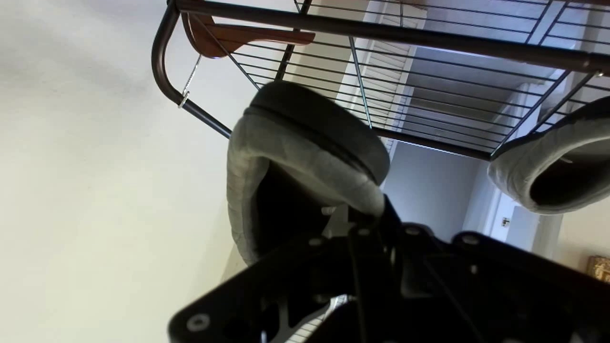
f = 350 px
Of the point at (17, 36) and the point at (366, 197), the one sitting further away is the point at (17, 36).
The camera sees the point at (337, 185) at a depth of 13.6 cm.
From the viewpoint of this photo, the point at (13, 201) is 57.6 cm away.
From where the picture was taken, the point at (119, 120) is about 73.0 cm away.
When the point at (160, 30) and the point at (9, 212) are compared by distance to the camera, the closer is the point at (160, 30).
